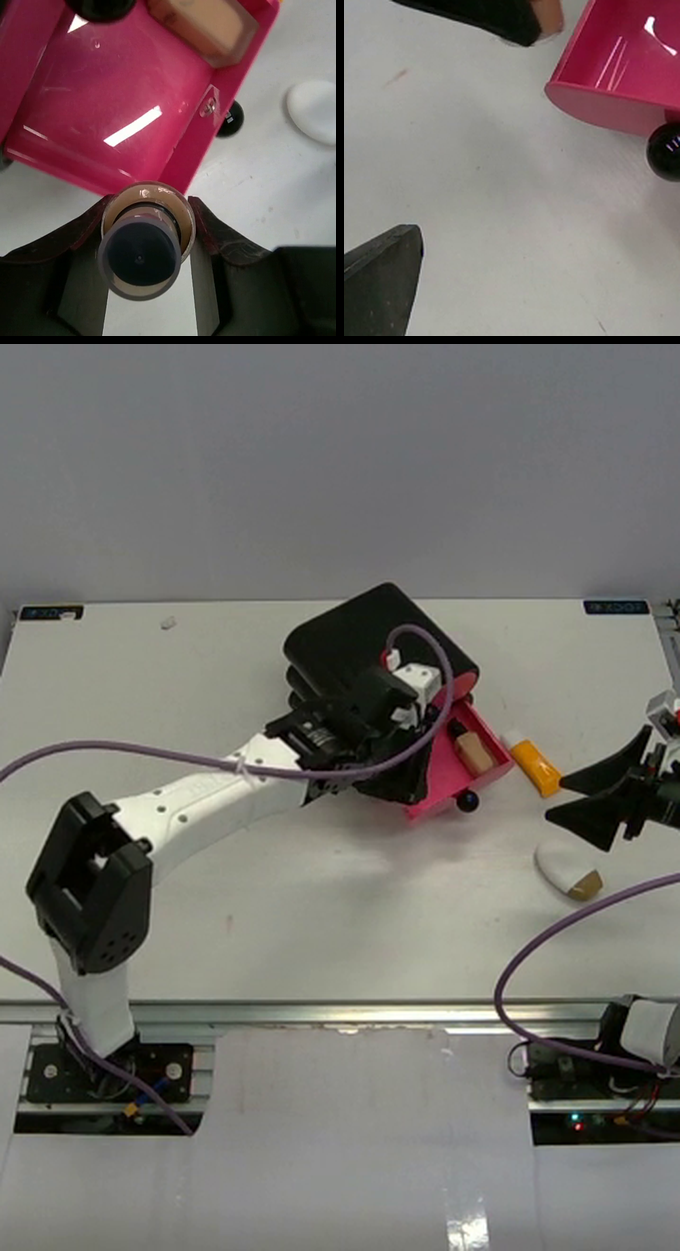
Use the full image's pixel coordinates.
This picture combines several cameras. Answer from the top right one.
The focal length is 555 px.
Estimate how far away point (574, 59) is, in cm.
32.6
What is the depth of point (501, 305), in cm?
36.5
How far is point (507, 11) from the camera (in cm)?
27.5
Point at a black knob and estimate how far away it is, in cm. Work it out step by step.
Pixel: (676, 151)
Opposite edges: (676, 122), (676, 181)
Apparent size = 181 − 122 = 59 px
True size ≈ 2.9 cm
Depth = focal length × true size ÷ apparent size = 555 × 2.9 ÷ 59 = 27.3 cm
